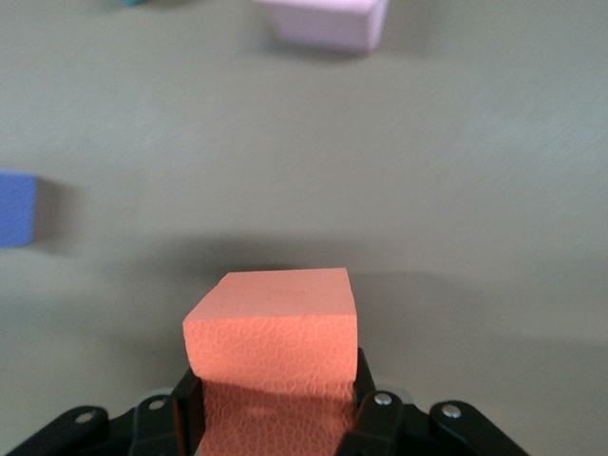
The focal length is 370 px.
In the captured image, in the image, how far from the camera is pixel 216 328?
0.12 metres

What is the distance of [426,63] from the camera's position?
0.23 m

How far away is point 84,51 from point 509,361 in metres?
0.38

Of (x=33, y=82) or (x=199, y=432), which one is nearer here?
(x=199, y=432)

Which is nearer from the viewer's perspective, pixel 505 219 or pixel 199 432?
pixel 199 432

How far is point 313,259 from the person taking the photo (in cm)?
26.1

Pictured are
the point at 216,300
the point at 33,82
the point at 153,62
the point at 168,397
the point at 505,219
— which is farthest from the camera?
the point at 33,82

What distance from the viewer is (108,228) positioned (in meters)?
0.29

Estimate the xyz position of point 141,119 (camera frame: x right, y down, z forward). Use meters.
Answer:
(-0.125, -0.084, 0.277)

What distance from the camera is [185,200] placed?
10.91 inches

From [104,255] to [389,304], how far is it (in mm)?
227

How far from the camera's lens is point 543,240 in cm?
23.0

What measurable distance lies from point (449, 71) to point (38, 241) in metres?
0.34

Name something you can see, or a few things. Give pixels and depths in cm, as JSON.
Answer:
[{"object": "block", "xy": [274, 328], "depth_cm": 12.0}]

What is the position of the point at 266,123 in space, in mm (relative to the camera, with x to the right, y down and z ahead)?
(-28, -75, 258)

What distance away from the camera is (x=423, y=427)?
10.7 cm

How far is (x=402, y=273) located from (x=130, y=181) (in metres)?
0.21

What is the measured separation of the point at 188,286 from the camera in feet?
0.93
